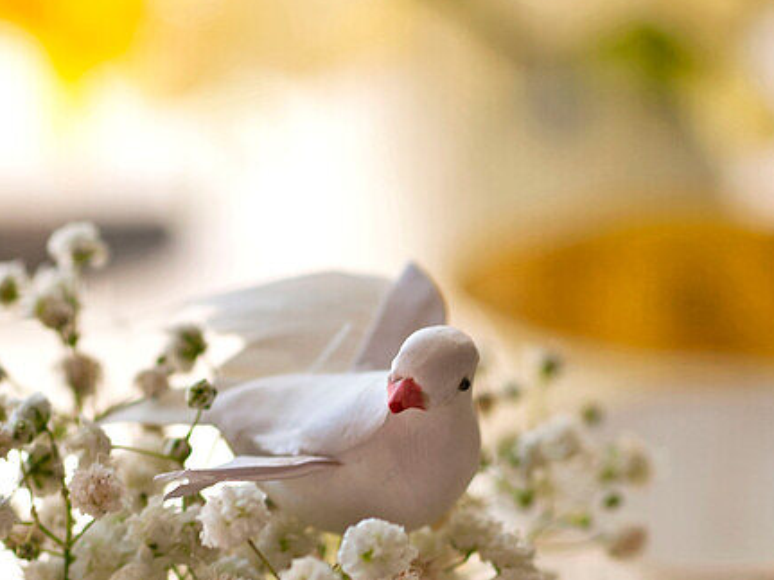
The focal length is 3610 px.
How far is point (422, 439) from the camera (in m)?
0.393
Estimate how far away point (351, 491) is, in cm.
39.6
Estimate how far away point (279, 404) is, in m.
0.398
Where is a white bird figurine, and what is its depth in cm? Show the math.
Pixel: (336, 397)
Opposite edges: (123, 410), (480, 430)
Apparent span = √((480 − 123)² + (430 − 410)²) = 358 px
Actual span ≈ 3.9 cm
Distance from the camera = focal length × actual span / apparent span = 3610 × 3.9 / 358 = 39.3 cm
